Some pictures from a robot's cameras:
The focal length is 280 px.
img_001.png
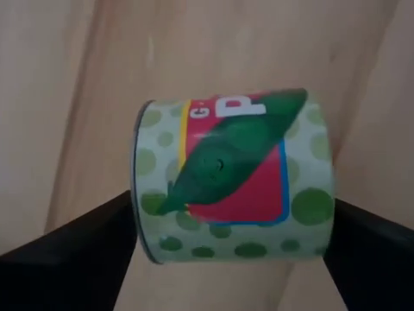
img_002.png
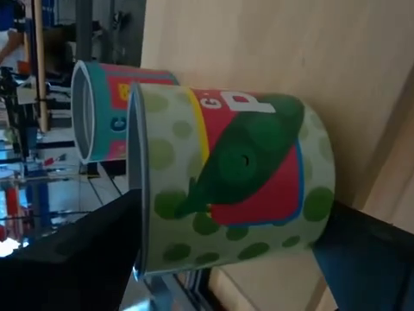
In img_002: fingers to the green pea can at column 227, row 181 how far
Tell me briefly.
About 3.6 centimetres from the green pea can at column 227, row 181.
